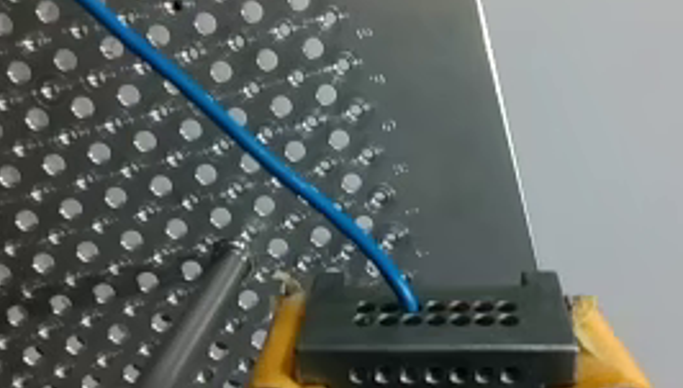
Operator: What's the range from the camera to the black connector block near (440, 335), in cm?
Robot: I'd say 11.3 centimetres.
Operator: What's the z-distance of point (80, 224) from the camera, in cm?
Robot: Somewhere near 35.3 centimetres.
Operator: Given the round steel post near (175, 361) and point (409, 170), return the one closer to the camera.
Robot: It's the round steel post near (175, 361).
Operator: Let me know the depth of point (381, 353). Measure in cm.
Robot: That's 11.2 centimetres.
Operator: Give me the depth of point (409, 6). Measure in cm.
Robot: Maybe 32.6 centimetres.
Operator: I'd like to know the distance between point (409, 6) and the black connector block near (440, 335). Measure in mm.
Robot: That's roughly 236 millimetres.
